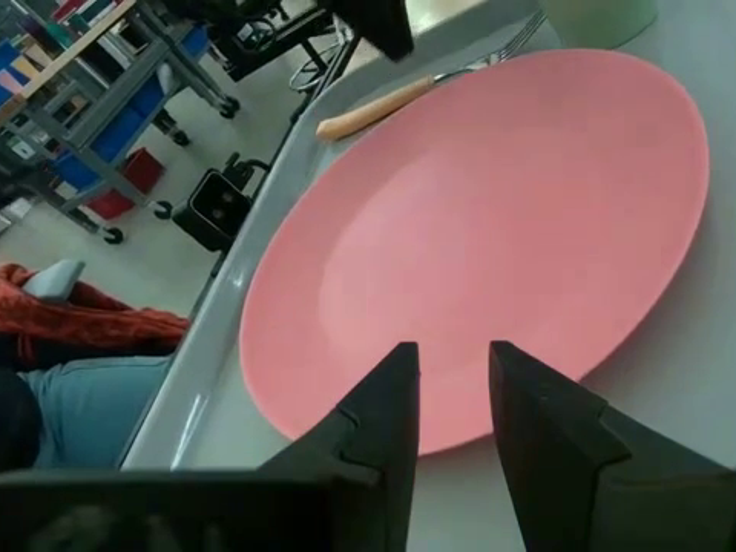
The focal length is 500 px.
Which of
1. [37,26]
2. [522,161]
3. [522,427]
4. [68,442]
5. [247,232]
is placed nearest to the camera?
[522,427]

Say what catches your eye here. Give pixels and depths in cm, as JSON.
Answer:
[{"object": "red cloth", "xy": [71, 319], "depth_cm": 83.8}, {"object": "plate", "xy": [492, 230], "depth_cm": 23.9}]

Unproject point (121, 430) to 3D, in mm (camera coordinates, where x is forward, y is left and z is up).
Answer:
(746, 352, -222)

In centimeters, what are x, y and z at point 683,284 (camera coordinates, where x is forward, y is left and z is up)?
(16.7, -11.3, -0.3)

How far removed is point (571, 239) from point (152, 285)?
2.573m

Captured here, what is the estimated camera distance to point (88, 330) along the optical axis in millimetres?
846

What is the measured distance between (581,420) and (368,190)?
0.272 meters

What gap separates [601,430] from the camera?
0.063 meters

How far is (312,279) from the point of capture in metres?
0.298

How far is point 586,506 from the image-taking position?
0.195 feet

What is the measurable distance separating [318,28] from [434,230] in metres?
0.562

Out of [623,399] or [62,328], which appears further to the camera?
[62,328]

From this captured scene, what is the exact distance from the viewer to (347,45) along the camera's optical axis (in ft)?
1.914

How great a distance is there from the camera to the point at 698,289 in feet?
0.535

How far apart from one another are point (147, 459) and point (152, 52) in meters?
3.456

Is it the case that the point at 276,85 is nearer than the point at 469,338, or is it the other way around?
the point at 469,338

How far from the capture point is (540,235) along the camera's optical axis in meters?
0.218

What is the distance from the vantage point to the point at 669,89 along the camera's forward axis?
0.653ft
